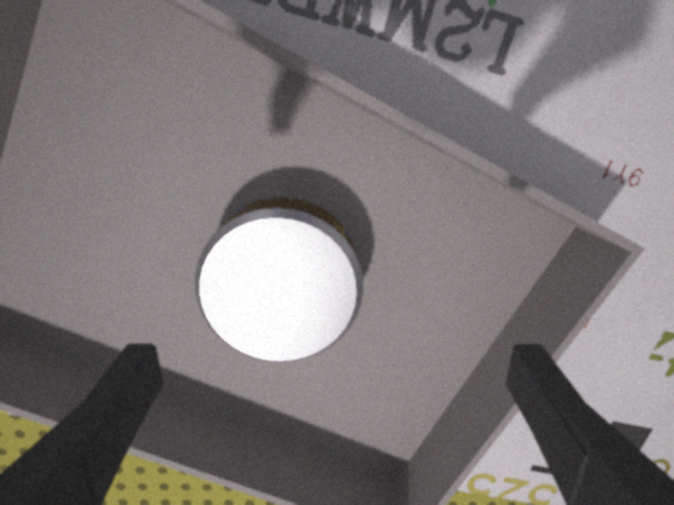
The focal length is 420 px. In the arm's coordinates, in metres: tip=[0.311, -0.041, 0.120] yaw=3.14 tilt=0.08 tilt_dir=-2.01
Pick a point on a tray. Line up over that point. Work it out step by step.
Tray: pixel (220, 137)
Where the gripper would land: (329, 257)
Gap right in the image ~ -0.056 m
Gap up in the image ~ 0.054 m
Image right, in the arm's axes = (cos(yaw), sin(yaw)) = (cos(3.14), sin(3.14)) = (-1.000, 0.002)
Image up, in the arm's axes = (-sin(yaw), cos(yaw)) = (-0.002, -1.000)
Move = gap right * image right + gap up * image up = -0.056 * (-1.000, 0.002) + 0.054 * (-0.002, -1.000) = (0.056, -0.054) m
New position = tip + move = (0.311, -0.041) + (0.056, -0.054) = (0.367, -0.095) m
Distance to move = sqrt(0.056**2 + (-0.054)**2) = 0.078 m
Lined up before moving (within 0.02 m)? 0.078 >= 0.02, so no
